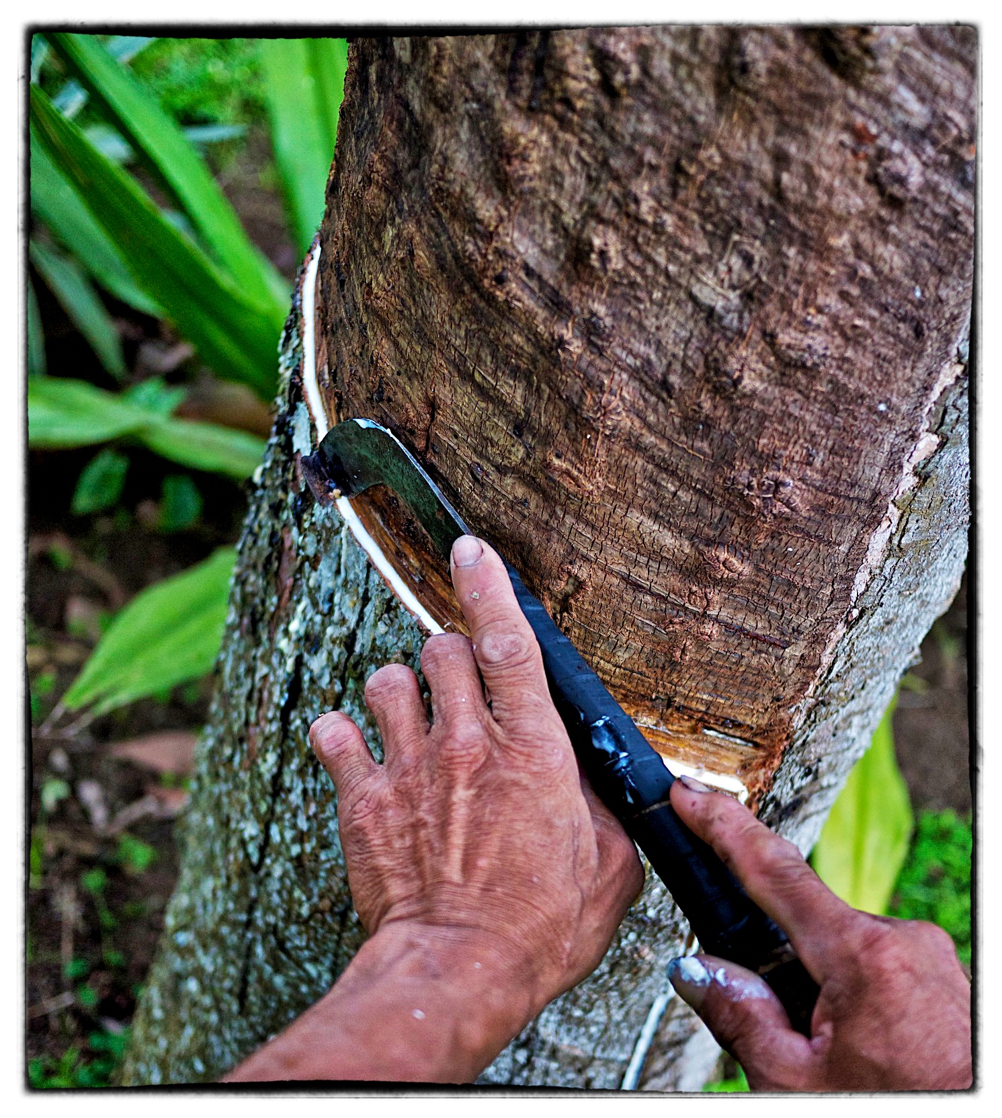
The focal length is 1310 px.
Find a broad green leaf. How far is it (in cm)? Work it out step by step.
Location: (167, 259)
Edges: (30, 87), (274, 384)
Span in pixels = sqrt((274 - 30)^2 + (384 - 87)^2) = 384 px
True span ≈ 19.0 cm
Depth = focal length * true span / span in pixels = 1310 * 19.0 / 384 = 64.8 cm
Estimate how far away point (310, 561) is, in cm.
38.1
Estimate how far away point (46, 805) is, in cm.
68.4
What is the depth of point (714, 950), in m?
0.325
